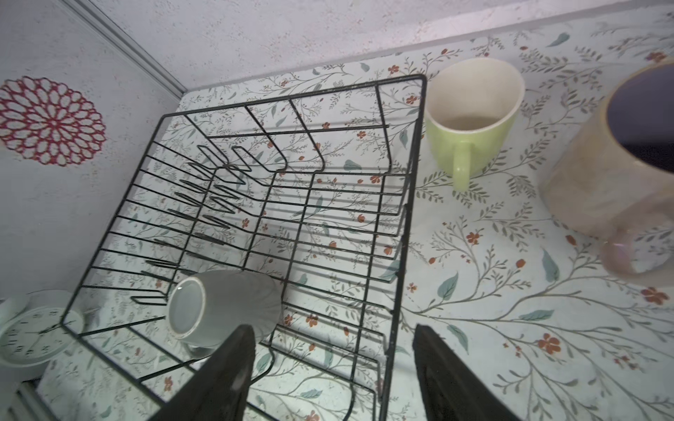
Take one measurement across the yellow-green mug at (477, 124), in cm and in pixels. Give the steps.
Physical span ≈ 8.1 cm
Endpoints: (426, 99), (505, 138)
Span in the image = √((505 − 426)² + (138 − 99)²) = 88 px
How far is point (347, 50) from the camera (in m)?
0.484
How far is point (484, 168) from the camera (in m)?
0.293
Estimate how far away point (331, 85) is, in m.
0.454
